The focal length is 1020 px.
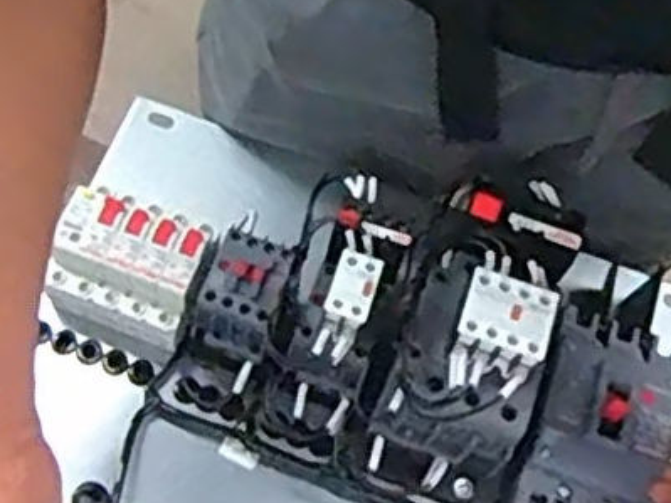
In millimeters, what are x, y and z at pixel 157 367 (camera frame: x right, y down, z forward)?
(-113, 74, 644)

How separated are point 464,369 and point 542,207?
0.116 m

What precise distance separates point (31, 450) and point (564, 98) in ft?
1.126

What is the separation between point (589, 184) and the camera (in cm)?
64.9

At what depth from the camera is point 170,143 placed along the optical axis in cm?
71.1

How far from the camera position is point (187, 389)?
63.9 cm

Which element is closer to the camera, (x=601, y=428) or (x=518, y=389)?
(x=518, y=389)

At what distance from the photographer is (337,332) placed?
563mm

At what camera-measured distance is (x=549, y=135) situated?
620mm

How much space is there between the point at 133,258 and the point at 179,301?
0.038 m

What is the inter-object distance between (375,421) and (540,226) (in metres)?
0.143

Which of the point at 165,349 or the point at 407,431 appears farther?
the point at 165,349

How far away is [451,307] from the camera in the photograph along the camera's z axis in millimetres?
572

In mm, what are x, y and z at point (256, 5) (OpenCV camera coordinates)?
(-46, -143, 593)

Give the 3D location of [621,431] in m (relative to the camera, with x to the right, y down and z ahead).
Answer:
(0.160, 0.101, 0.598)

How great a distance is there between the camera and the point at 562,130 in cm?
61.2

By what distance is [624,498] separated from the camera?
592 millimetres

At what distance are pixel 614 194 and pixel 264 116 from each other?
22.9cm

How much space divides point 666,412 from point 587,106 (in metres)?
0.179

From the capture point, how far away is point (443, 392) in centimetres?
53.7

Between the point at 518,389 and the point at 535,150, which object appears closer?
the point at 518,389
